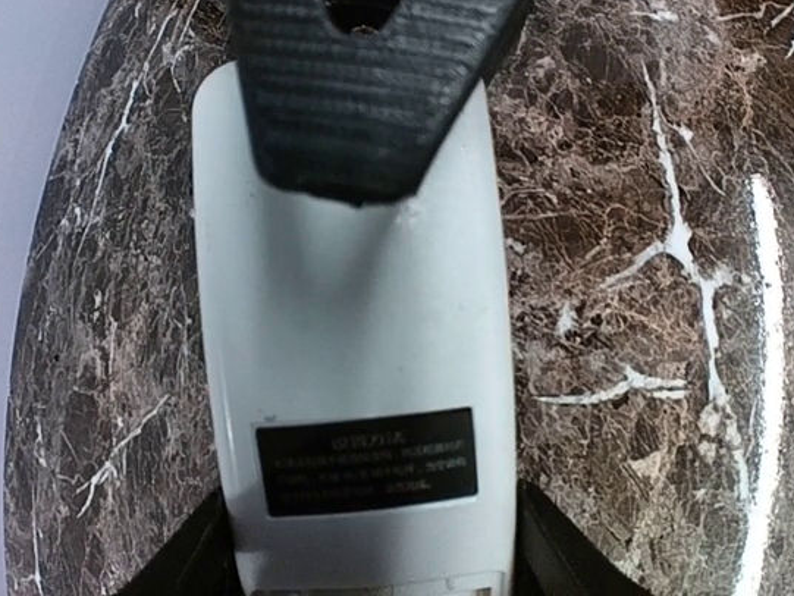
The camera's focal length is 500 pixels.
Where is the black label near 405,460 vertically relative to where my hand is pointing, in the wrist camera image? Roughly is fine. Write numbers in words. up by twenty-two millimetres
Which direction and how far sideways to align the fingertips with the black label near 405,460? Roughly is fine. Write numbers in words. right by four millimetres
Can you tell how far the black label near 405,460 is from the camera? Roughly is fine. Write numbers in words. seventy-nine millimetres
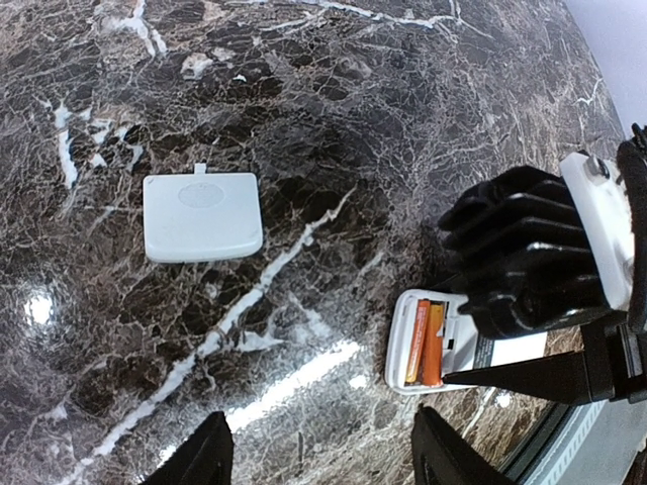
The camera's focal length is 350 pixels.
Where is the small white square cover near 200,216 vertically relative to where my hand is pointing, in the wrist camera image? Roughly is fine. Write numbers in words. up by forty-two millimetres
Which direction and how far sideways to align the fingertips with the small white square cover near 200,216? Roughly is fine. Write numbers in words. left by forty-nine millimetres
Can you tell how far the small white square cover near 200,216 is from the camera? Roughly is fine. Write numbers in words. one hundred thirty-five millimetres
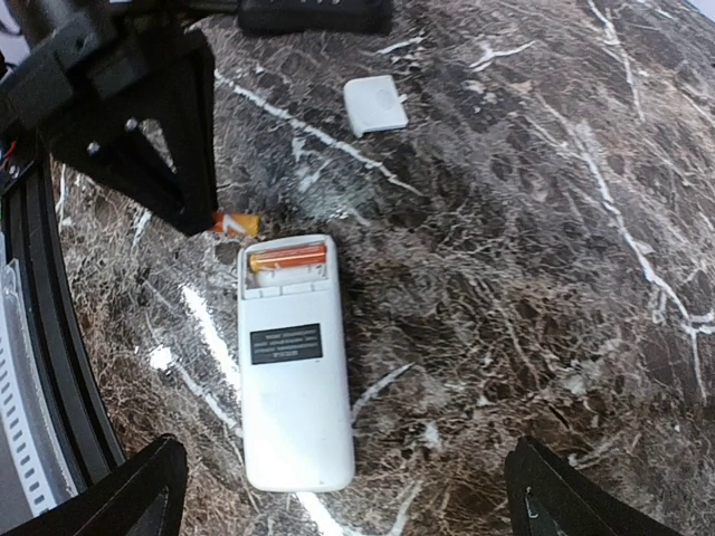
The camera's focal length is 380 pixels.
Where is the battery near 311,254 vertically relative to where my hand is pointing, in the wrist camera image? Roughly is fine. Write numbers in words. up by eight millimetres
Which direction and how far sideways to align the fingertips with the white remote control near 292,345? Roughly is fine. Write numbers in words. left by twenty-seven millimetres
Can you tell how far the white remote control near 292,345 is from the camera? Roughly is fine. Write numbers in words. one hundred eighty-three millimetres
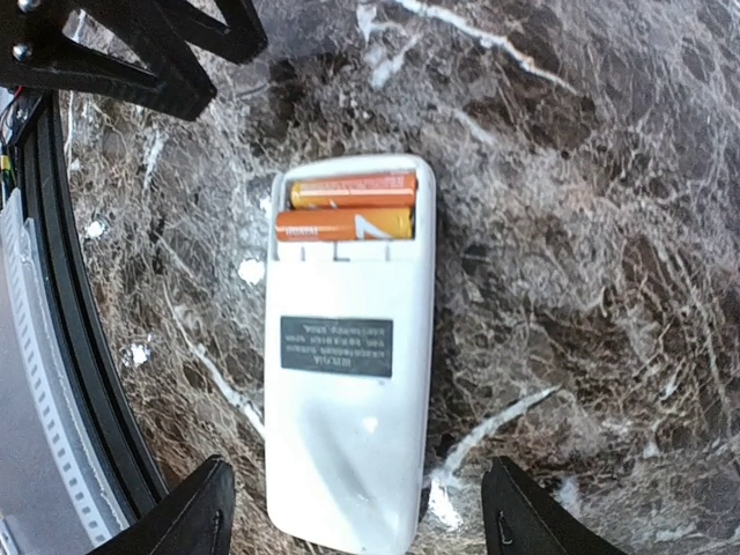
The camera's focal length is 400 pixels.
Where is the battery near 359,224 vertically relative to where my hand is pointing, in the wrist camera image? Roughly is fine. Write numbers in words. up by fifty-one millimetres
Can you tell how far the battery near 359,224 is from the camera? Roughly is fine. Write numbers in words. one hundred eighteen millimetres
